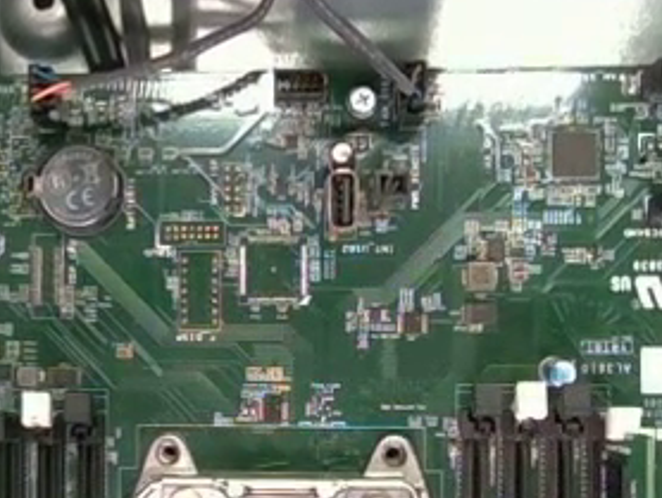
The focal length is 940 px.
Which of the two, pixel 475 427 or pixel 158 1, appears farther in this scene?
pixel 158 1

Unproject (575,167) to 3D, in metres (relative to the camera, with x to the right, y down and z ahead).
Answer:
(0.059, -0.019, 0.244)

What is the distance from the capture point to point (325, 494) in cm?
22.5

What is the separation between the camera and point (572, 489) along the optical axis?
0.23 m

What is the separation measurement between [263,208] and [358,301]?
0.109 ft

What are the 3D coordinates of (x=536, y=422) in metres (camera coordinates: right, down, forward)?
(0.047, 0.041, 0.223)

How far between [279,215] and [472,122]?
53 mm

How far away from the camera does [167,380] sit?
23.2 cm

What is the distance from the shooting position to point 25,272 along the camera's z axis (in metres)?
0.23

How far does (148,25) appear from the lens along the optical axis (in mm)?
261

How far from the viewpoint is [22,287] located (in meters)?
0.23

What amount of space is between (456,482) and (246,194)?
0.289 feet

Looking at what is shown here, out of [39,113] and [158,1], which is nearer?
[39,113]

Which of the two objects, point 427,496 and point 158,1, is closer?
point 427,496

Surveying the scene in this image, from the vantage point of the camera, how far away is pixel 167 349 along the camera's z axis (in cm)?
23.3

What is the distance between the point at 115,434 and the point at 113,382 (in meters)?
0.01

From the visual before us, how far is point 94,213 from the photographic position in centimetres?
23.2

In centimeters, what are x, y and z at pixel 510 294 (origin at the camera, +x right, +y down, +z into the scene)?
(4.4, 1.2, 23.9)

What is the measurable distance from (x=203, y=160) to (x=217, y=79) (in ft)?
0.07

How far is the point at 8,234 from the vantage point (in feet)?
0.77

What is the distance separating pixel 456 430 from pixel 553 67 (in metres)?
0.09
